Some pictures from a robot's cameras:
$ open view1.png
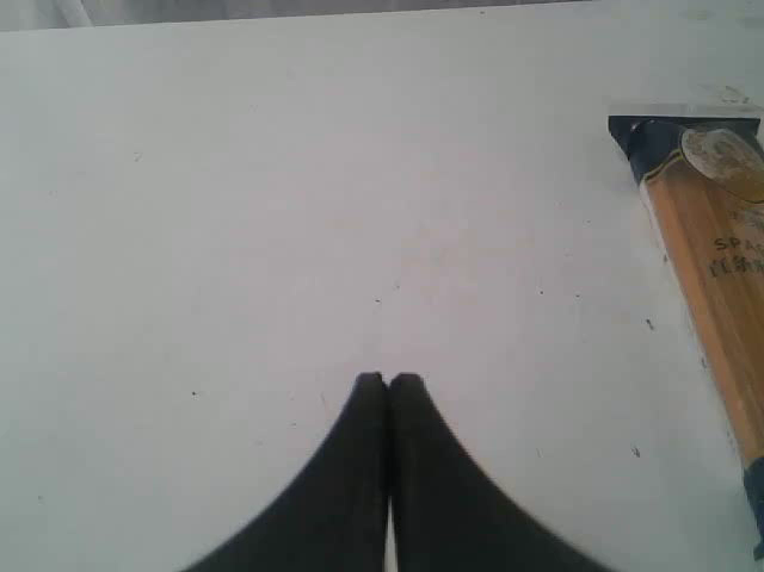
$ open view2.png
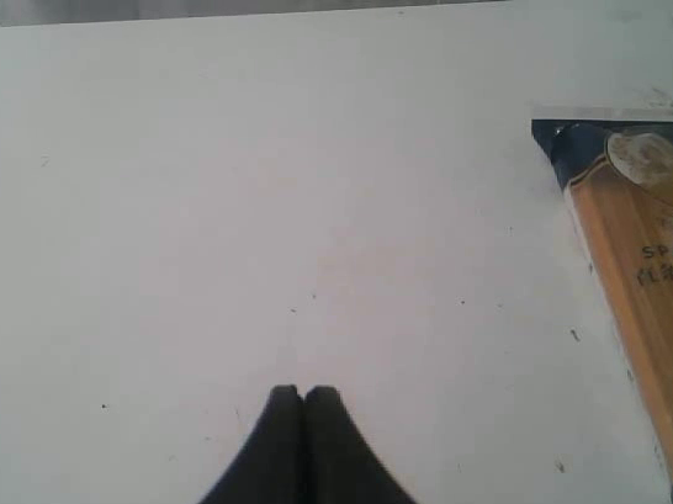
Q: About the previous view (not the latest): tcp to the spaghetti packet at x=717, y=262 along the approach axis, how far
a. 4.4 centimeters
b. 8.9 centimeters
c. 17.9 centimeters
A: c. 17.9 centimeters
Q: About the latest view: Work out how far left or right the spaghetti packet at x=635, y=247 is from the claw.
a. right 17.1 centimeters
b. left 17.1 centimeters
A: a. right 17.1 centimeters
